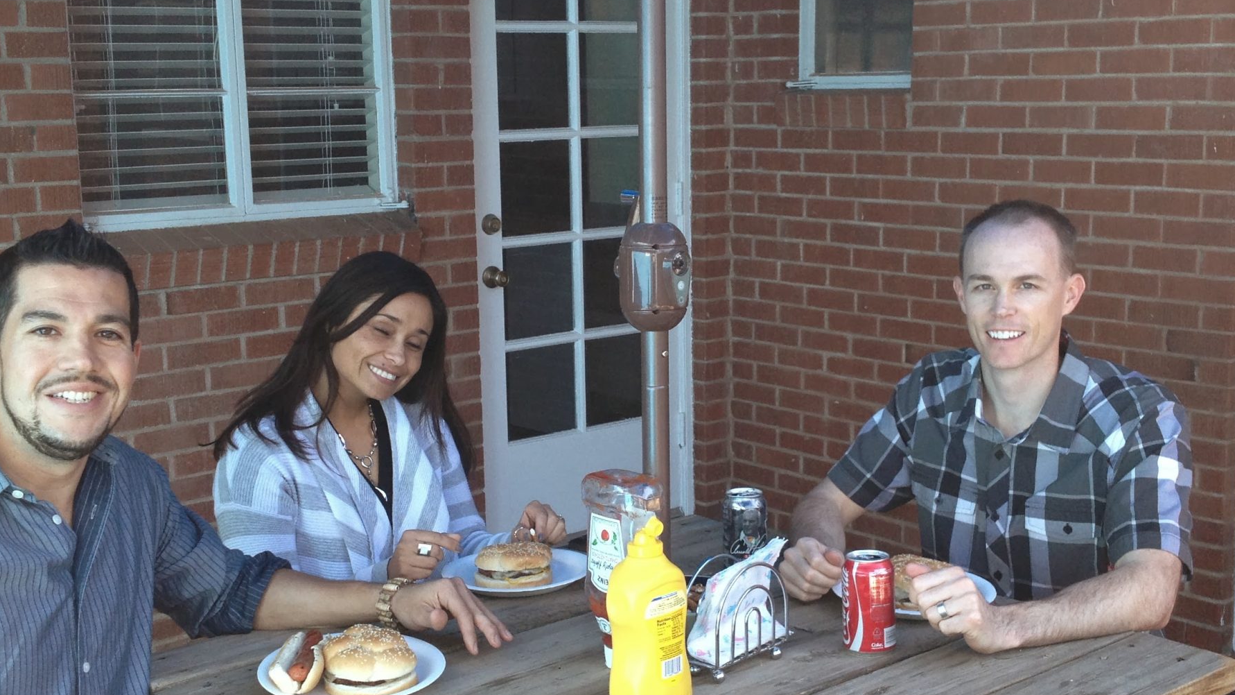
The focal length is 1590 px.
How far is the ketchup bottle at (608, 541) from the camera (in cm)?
224.8
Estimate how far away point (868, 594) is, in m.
2.203
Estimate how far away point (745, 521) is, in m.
2.350
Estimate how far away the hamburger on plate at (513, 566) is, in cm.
251.8
